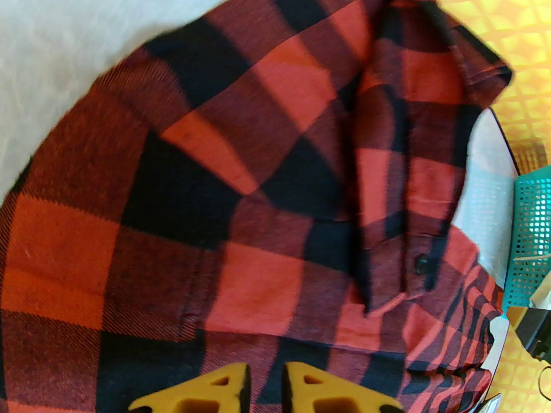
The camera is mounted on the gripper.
(1) Current distance from fingertips to the shirt at pixel [238, 195]? I need it in metres. Tell me briefly.
Solution: Roughly 0.059 m.
